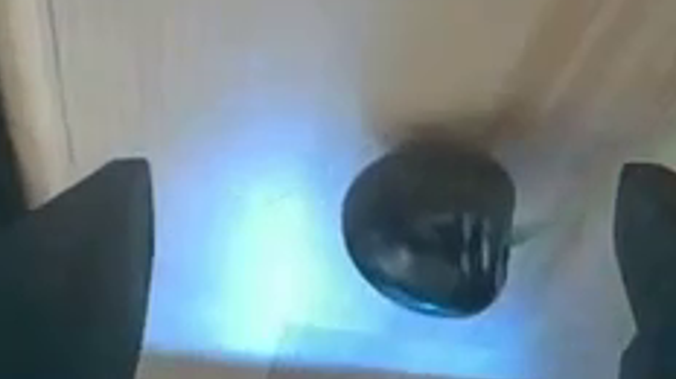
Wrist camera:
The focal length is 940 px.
1. I'm curious how wide the dark berry at <429, 228> is. [mm] A rough figure will do. Just the number.
24
2. what is distance of the dark berry at <429, 228> to the camera
[mm] A rough figure will do. Just the number.
124
